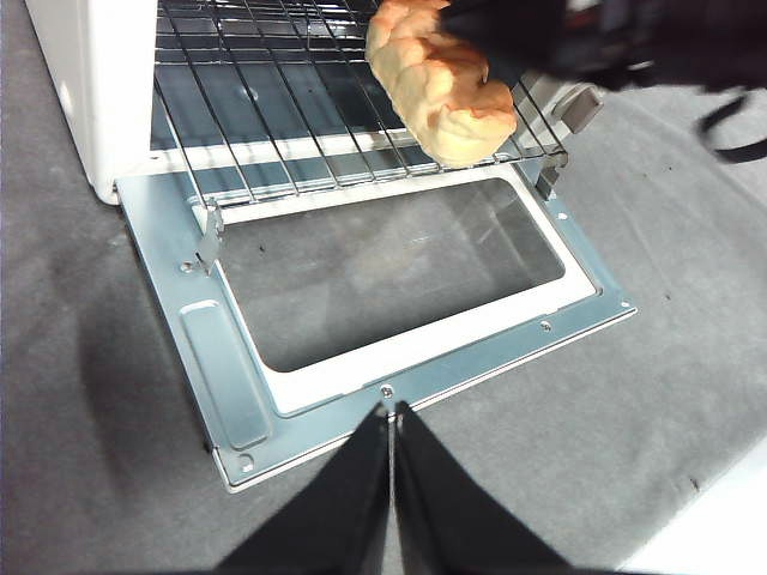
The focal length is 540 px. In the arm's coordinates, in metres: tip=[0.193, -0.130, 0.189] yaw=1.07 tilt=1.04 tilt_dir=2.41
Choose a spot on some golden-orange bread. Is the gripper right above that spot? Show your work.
Golden-orange bread: pixel (457, 113)
Going straight down, the gripper lands at: (267, 558)
Gap right in the image ≈ 0.051 m
Gap up in the image ≈ 0.190 m
Image right, in the arm's axes = (cos(yaw), sin(yaw)) = (cos(1.07), sin(1.07)) = (0.480, 0.877)
Image up, in the arm's axes = (-sin(yaw), cos(yaw)) = (-0.877, 0.480)
Move = gap right × image right + gap up × image up = 0.051 × (0.480, 0.877) + 0.190 × (-0.877, 0.480) = (-0.142, 0.136) m
New position = tip + move = (0.193, -0.130) + (-0.142, 0.136) = (0.051, 0.006) m
Length of the move = √((-0.142)² + 0.136²) = 0.197 m
Lined up (within 0.02 m)? 0.197 ≥ 0.02, so no
